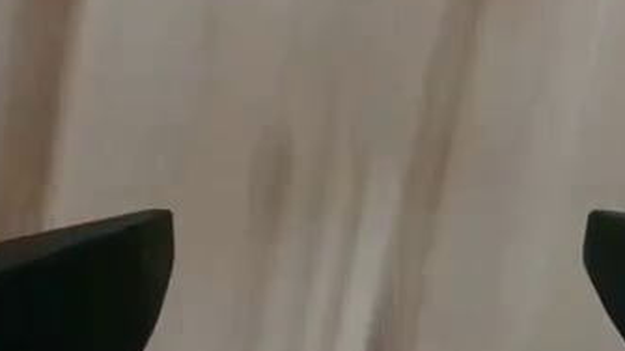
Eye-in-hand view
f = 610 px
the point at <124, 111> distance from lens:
16 cm.
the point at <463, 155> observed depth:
17 cm.
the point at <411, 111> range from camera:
17 cm.
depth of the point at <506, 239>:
18 cm.
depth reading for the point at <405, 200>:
17 cm.
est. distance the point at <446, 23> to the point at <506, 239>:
7 cm.
